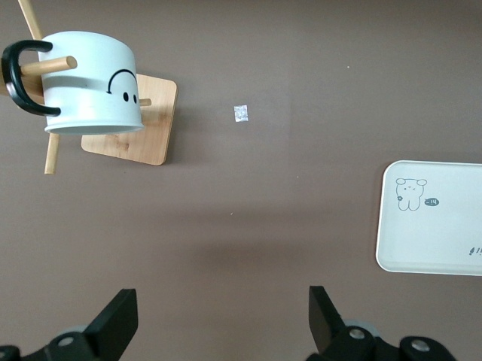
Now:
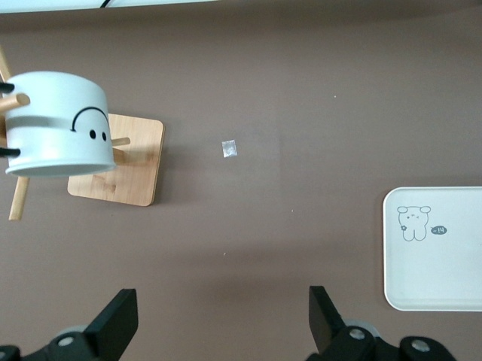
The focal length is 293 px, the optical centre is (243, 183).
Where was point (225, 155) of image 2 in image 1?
[237, 119]
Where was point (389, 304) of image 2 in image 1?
[379, 265]
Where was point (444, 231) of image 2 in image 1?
[436, 203]
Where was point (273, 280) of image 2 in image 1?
[276, 240]
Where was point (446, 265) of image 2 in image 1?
[434, 233]
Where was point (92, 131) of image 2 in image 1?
[125, 93]
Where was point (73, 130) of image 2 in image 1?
[109, 92]
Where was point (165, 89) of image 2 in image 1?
[179, 49]
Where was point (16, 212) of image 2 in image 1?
[51, 167]
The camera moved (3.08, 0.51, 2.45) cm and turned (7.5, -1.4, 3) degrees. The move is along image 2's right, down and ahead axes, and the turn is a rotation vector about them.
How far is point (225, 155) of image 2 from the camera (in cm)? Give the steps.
Match in image 1: (237, 119)
Lens distortion: small
Without the rotation = (237, 119) rotated by (-7.5, 1.4, -3) degrees = (242, 158)
Disparity in x = 242 - 225 = 17 px
Pixels from centre = 242 - 243 = -1 px
Depth = (focal length * move right - pixels from centre * move ahead) / disparity = (293 * 3.08 - (-1) * 2.45) / 17 = (902.44 - (-2.45)) / 17 = 904.89 / 17 = 53.2 cm
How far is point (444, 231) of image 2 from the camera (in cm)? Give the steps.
Match in image 1: (436, 203)
Lens distortion: small
Without the rotation = (436, 203) rotated by (-7.5, 1.4, -3) degrees = (451, 232)
Disparity in x = 451 - 444 = 7 px, too small to triangulate
Depth by eye ≈ 52.0 cm
